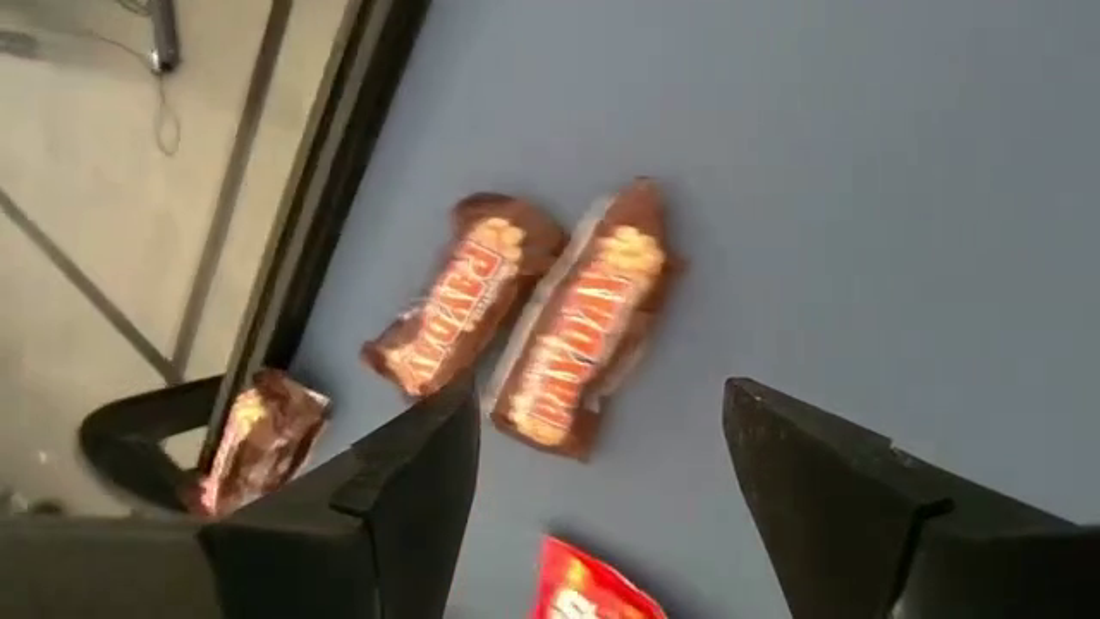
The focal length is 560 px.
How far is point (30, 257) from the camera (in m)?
2.01
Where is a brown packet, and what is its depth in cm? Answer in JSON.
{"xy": [509, 239], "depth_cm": 18.4}
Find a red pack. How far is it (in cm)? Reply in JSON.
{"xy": [586, 592], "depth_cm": 20.0}
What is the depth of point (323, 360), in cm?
25.2
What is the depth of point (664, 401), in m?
0.19
